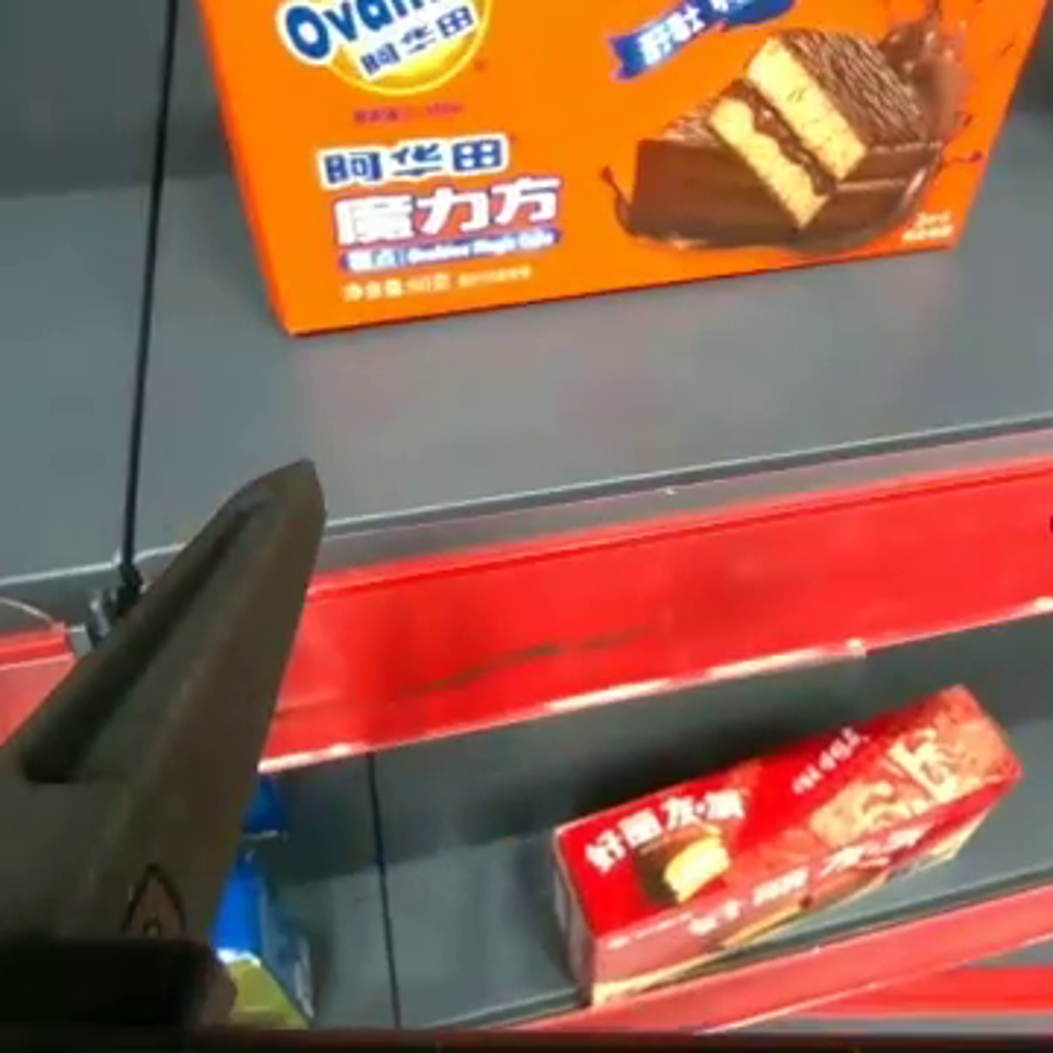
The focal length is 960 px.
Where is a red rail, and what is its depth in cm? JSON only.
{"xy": [662, 586], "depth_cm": 20.8}
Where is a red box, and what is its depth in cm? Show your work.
Pixel: (782, 835)
Edges: (581, 916), (1017, 762)
Size in the image = sqrt((1017 - 581)^2 + (916 - 762)^2) = 462 px
Real size: about 23.8 cm
Distance from the camera = focal length * real size / size in the image = 960 * 23.8 / 462 = 49.5 cm
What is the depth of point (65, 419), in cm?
20.9
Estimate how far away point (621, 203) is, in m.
0.224
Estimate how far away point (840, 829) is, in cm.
47.4
